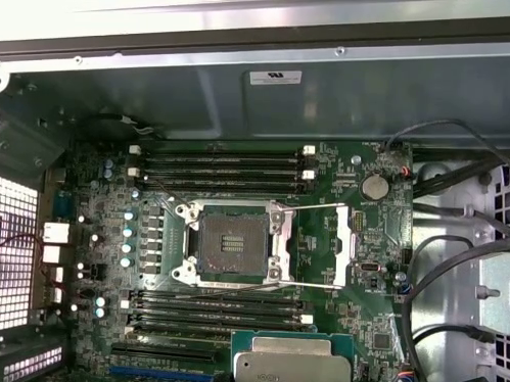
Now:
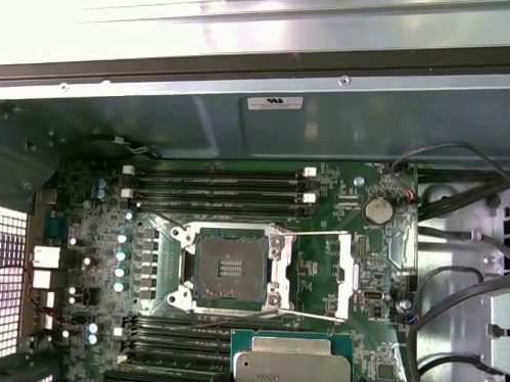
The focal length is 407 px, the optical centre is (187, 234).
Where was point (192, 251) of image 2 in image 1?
[196, 228]
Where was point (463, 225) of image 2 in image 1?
[456, 202]
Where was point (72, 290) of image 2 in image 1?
[80, 266]
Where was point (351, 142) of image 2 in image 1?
[348, 121]
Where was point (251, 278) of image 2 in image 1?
[253, 253]
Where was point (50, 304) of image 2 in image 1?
[59, 279]
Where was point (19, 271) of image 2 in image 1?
[30, 245]
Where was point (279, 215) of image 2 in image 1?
[279, 192]
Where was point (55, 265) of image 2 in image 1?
[64, 240]
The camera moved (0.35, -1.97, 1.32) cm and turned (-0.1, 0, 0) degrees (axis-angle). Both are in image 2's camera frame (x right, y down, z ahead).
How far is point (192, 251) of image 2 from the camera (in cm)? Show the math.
Same point in image 1: (196, 228)
Lens distortion: small
With the camera's turn undone = (196, 228) rotated by (0.1, 0, 0) degrees = (196, 227)
Parallax in y = 227 - 251 = -24 px
Pixels from centre = 227 - 234 = -7 px
Depth = (focal length * move down - pixels from centre * move ahead) / parallax = (407 * (-1.97) - (-7) * 1.32) / (-24) = (-801.79 - (-9.24)) / (-24) = -792.55 / (-24) = 33.0 cm
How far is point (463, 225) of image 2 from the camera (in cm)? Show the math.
Same point in image 1: (456, 202)
Lens distortion: small
With the camera's turn undone = (456, 202) rotated by (0.1, 0, 0) degrees = (456, 201)
Parallax in y = 201 - 225 = -24 px
Pixels from centre = 201 - 234 = -33 px
Depth = (focal length * move down - pixels from centre * move ahead) / parallax = (407 * (-1.97) - (-33) * 1.32) / (-24) = (-801.79 - (-43.56)) / (-24) = -758.23 / (-24) = 31.6 cm
